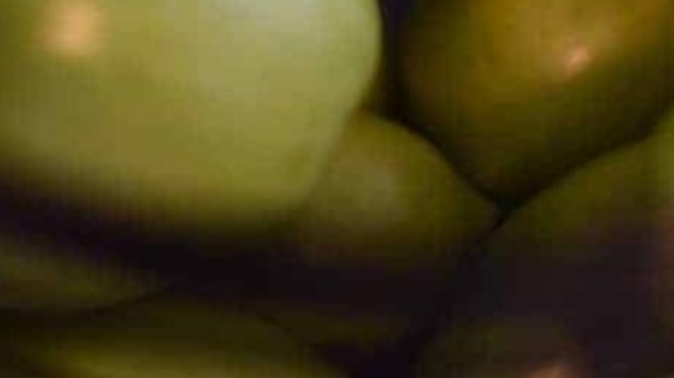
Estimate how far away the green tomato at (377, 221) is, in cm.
48.8
